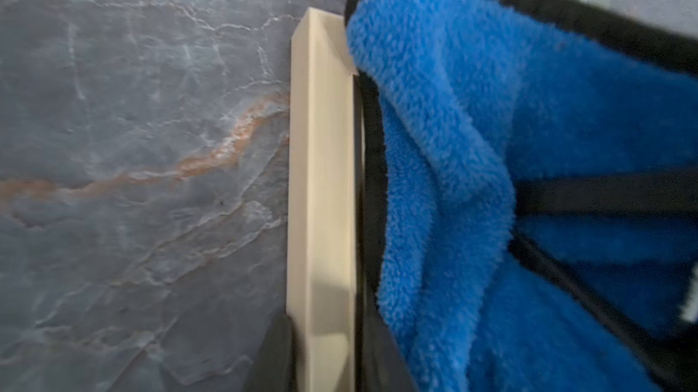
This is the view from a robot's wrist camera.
Aligning the TCP with the blue plush cloth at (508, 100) requires a shift to the right.
To point right at the blue plush cloth, the image-frame shift for the gripper is up.
